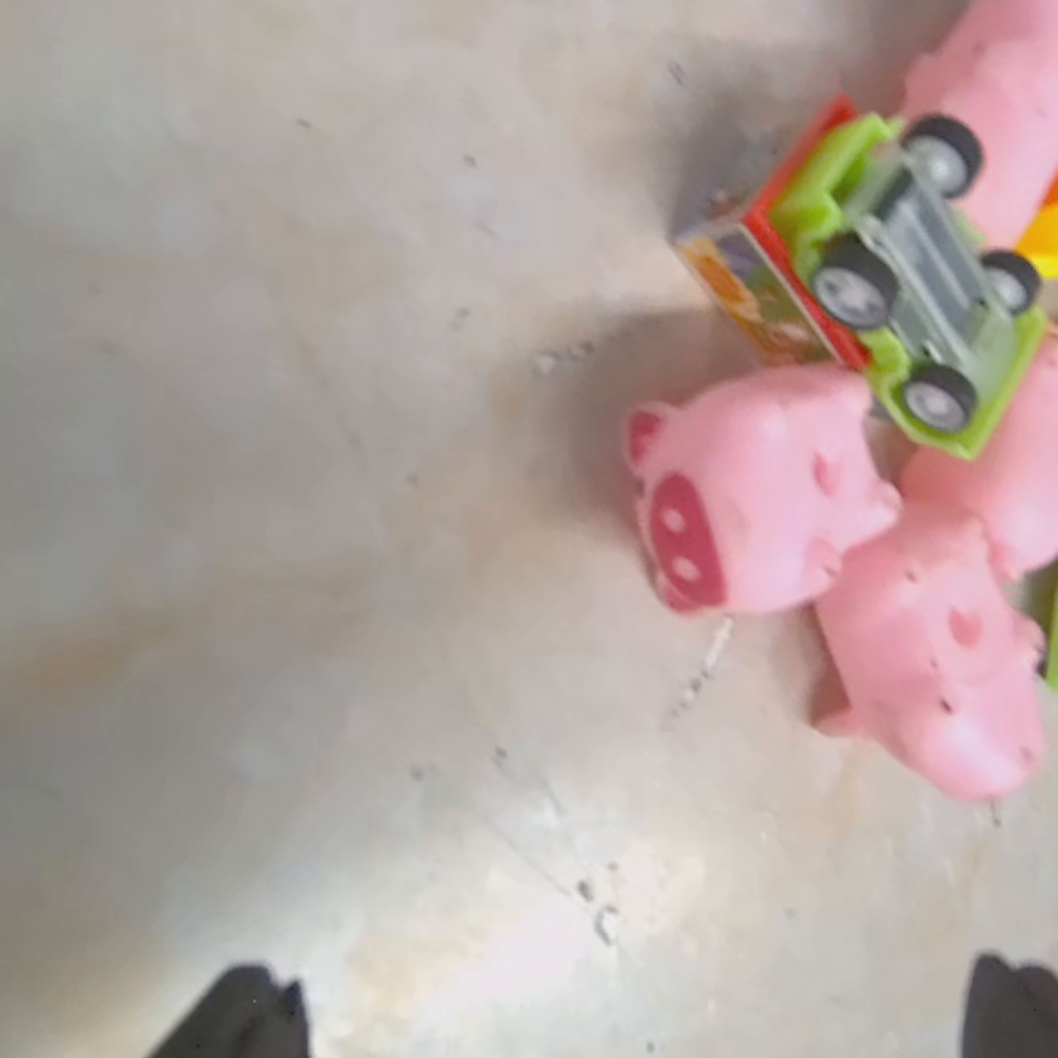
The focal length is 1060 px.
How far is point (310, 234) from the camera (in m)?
0.137
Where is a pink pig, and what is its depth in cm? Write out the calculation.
Location: (764, 492)
Endpoints: (733, 380), (794, 604)
Apparent size = √((794 − 733)² + (604 − 380)²) = 232 px
True size ≈ 2.9 cm
Depth = focal length × true size / apparent size = 1060 × 2.9 / 232 = 13.2 cm
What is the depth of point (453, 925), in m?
0.143
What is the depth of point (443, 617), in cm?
14.5
